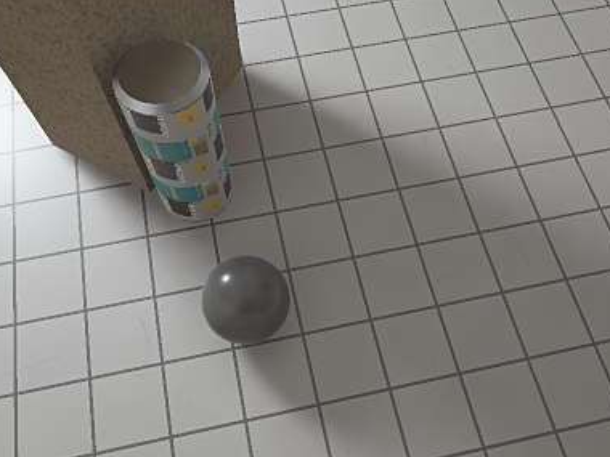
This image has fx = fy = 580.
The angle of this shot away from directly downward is 26 degrees.
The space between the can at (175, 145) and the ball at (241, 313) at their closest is 48 millimeters.
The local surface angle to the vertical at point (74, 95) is 0 degrees.
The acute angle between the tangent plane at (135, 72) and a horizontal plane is 0 degrees.
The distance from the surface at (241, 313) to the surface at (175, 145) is 105 millimeters.
